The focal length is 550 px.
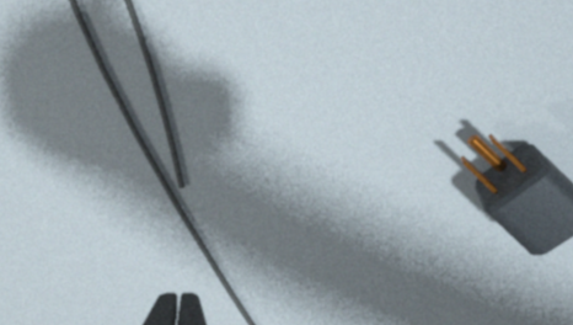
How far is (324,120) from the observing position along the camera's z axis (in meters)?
0.239

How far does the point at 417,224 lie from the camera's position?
0.253 m

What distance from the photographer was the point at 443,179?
0.243m

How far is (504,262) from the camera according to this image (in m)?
0.255

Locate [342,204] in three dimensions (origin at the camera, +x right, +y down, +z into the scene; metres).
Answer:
(0.025, 0.019, 0.254)

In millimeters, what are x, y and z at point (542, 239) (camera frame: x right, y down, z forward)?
(93, 28, 215)

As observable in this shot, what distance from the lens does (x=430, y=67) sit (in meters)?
0.225

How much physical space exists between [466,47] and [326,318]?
14.4 centimetres

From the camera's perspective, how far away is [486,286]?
26.1cm

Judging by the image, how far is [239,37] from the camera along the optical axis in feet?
0.753

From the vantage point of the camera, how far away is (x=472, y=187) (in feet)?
0.797

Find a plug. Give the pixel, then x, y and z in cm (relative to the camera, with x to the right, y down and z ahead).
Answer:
(529,196), at (8.6, 1.2, 20.9)
